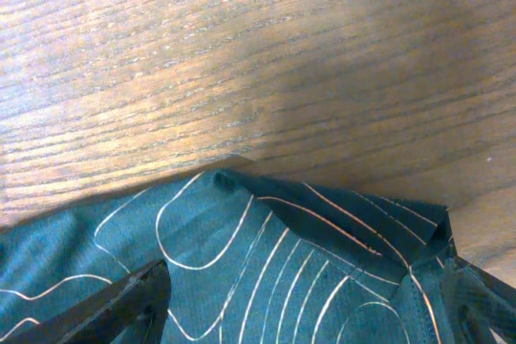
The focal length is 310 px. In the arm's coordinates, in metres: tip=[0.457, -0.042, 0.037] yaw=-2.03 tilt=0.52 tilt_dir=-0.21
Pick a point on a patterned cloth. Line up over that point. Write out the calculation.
Patterned cloth: at (307, 262)
Where the gripper would land: (317, 255)
Gap right in the image ≈ -0.004 m
Gap up in the image ≈ -0.002 m
Image right, in the arm's axes = (cos(yaw), sin(yaw)) = (cos(-2.03), sin(-2.03)) = (-0.443, -0.896)
Image up, in the arm's axes = (-sin(yaw), cos(yaw)) = (0.896, -0.443)
Move = gap right × image right + gap up × image up = -0.004 × (-0.443, -0.896) + (-0.002) × (0.896, -0.443) = (0.000, 0.004) m
Goal = tip + move = (0.457, -0.042) + (0.000, 0.004) = (0.457, -0.038) m
Length of the move = √(0.000² + 0.004²) = 0.004 m
Lined up already (within 0.02 m)? 0.004 < 0.02, so yes
